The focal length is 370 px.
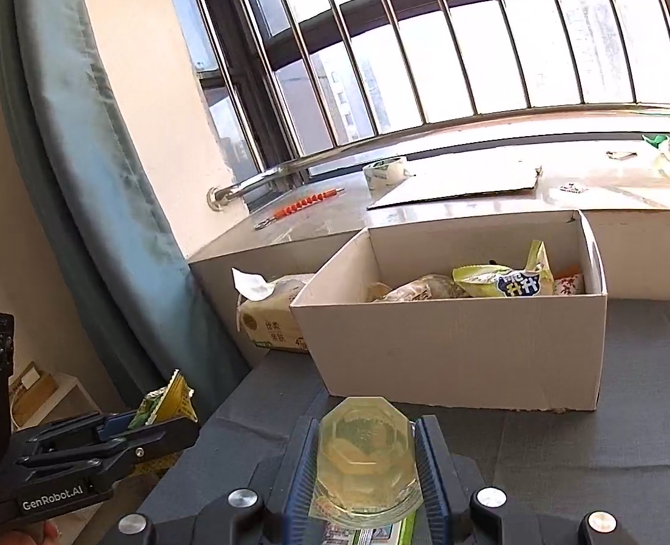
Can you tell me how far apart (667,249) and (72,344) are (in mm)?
1329

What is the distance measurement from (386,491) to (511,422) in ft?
0.789

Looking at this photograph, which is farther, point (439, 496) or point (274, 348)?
point (274, 348)

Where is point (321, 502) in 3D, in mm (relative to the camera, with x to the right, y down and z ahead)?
(-6, 75, 106)

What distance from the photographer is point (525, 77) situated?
2.182ft

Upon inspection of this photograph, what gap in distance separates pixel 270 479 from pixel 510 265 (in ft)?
1.407

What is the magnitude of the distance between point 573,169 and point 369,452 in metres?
0.626

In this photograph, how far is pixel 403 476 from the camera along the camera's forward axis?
9.8 centimetres

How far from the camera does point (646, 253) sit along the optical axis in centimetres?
33.5

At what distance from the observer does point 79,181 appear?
0.552m

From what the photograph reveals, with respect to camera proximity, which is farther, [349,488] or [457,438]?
[457,438]

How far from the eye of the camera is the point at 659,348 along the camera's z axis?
10.86 inches

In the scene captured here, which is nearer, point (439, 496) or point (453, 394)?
point (439, 496)

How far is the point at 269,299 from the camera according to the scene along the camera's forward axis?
0.503m

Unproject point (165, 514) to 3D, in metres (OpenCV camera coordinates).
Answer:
(-0.186, 0.243, 0.302)

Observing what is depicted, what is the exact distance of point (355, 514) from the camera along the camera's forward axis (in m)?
0.099

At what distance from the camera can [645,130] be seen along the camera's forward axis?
646 mm
